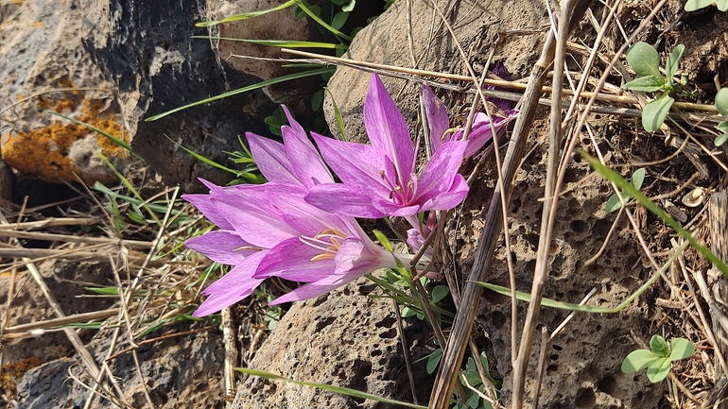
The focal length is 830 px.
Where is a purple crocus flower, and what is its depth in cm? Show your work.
Pixel: (282, 230)
Edge pixels: (183, 197), (412, 256)
Apparent size = √((412 − 183)² + (256 − 197)²) = 236 px
Real size ≈ 9.4 cm
Distance from the camera = focal length × real size ÷ apparent size = 830 × 9.4 ÷ 236 = 33.1 cm
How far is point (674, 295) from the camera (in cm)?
31.2
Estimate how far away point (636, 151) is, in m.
0.334
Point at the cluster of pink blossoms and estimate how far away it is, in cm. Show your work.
Pixel: (328, 208)
Edge pixels: (195, 313), (512, 114)
Apparent size = √((512 − 195)² + (313 − 114)²) = 374 px
Real size ≈ 14.7 cm
Distance from the camera = focal length × real size ÷ apparent size = 830 × 14.7 ÷ 374 = 32.6 cm
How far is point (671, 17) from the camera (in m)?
0.327
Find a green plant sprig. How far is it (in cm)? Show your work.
Pixel: (654, 81)
Edge pixels: (650, 45), (658, 128)
Apparent size = √((658 − 650)² + (128 − 45)²) = 83 px
Real size ≈ 3.1 cm
Distance from the camera = focal length × real size ÷ apparent size = 830 × 3.1 ÷ 83 = 31.0 cm
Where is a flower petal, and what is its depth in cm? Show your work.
Pixel: (388, 127)
Edge pixels: (372, 75), (406, 177)
Apparent size = √((406 − 372)² + (177 − 75)²) = 108 px
Real size ≈ 4.2 cm
Distance from the camera = focal length × real size ÷ apparent size = 830 × 4.2 ÷ 108 = 32.3 cm
